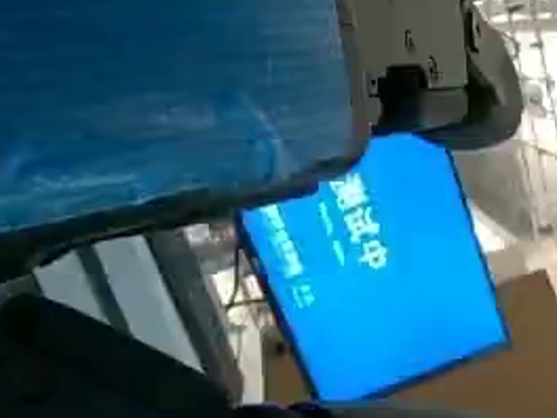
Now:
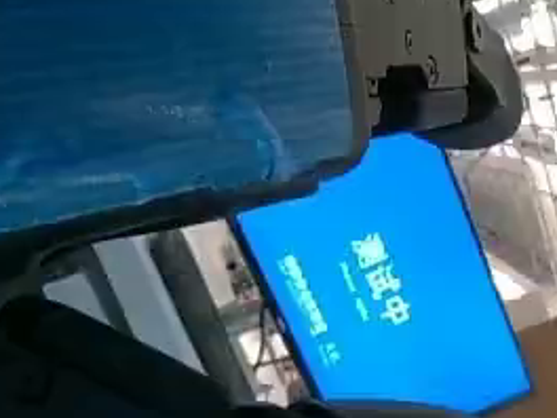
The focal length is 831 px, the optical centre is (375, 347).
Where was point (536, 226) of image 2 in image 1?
[519, 179]
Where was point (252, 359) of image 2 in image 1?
[225, 299]
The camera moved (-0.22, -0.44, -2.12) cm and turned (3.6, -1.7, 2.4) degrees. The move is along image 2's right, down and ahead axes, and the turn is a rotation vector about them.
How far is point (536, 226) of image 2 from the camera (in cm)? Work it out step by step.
In image 1: (519, 179)
Lens distortion: small
Without the rotation = (519, 179) rotated by (-3.6, 1.7, -2.4) degrees = (537, 226)
Disparity in x = 537 − 536 = 1 px, too small to triangulate
Depth by eye ≈ 615.8 cm
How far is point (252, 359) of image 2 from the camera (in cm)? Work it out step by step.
In image 1: (225, 299)
Lens distortion: small
Without the rotation = (225, 299) rotated by (-3.6, 1.7, -2.4) degrees = (250, 357)
Disparity in x = 250 − 252 = -2 px, too small to triangulate
Depth by eye ≈ 149.8 cm
